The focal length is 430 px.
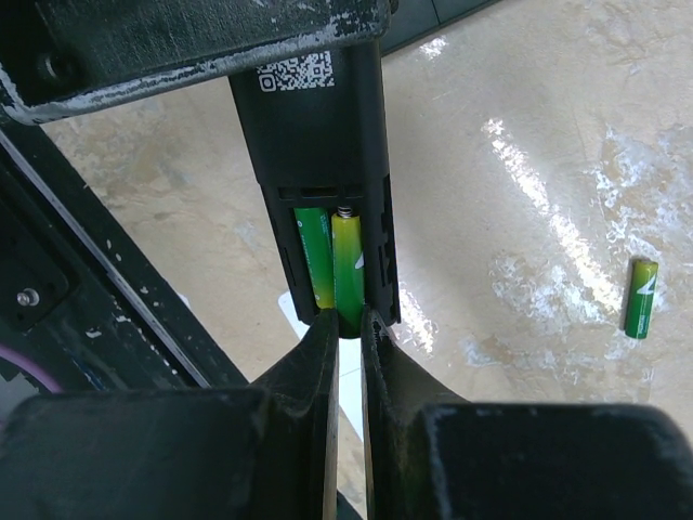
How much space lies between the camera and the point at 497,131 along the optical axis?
0.747ft

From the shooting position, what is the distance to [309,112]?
0.351ft

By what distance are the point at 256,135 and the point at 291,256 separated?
0.041 m

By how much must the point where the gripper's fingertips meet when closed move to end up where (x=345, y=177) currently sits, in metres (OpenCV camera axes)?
(-0.001, -0.042, -0.032)

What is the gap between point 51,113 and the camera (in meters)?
0.090

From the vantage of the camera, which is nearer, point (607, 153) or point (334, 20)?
point (334, 20)

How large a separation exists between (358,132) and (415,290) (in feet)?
0.526

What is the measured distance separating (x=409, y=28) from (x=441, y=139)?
5.8cm

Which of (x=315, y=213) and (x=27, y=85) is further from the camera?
(x=315, y=213)

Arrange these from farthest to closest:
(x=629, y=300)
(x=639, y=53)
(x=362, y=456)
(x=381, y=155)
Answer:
(x=362, y=456), (x=629, y=300), (x=639, y=53), (x=381, y=155)

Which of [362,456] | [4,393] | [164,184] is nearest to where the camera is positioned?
[164,184]

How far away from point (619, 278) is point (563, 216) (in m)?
0.048

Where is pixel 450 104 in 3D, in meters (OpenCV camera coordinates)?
(0.052, -0.087, 0.229)

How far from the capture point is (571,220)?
0.232m

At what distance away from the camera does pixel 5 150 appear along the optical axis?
0.296m

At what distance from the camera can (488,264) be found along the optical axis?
246mm

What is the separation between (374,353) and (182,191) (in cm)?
21.7

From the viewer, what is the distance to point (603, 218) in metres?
0.228

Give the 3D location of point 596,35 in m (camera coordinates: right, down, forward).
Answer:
(0.119, -0.115, 0.208)

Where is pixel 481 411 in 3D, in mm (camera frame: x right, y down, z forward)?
(10, 11, 33)

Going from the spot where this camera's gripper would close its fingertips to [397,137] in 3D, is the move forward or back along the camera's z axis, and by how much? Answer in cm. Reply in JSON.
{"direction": "forward", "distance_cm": 8.9}

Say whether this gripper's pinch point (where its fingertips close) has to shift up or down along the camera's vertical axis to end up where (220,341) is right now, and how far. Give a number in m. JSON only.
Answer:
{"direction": "down", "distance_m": 0.034}

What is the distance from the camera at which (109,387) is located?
31.5 centimetres

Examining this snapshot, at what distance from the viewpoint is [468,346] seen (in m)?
0.260

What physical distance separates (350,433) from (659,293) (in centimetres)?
20.7

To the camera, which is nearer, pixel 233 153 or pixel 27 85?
pixel 27 85

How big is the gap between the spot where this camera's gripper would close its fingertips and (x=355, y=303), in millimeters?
11
